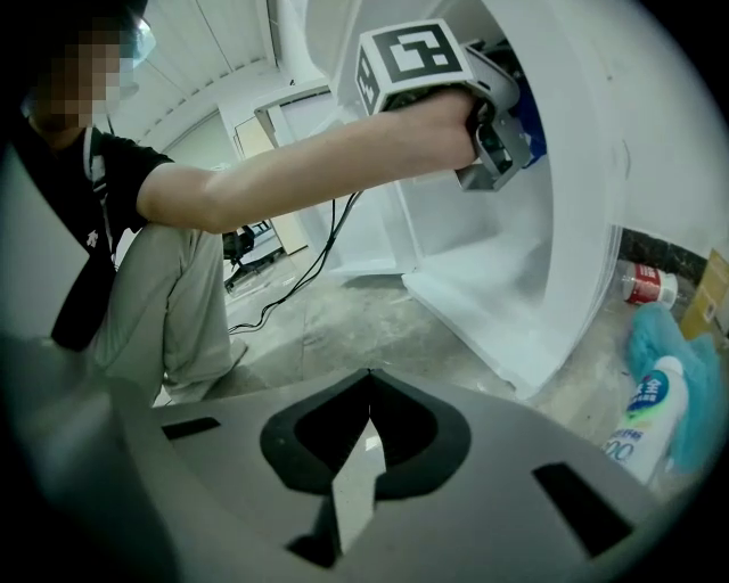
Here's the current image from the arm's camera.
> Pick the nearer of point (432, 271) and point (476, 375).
Point (476, 375).
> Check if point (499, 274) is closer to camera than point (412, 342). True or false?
True.
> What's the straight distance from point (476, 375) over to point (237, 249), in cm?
Around 214.6 centimeters.
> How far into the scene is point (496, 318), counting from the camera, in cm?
Around 18.3 centimeters.
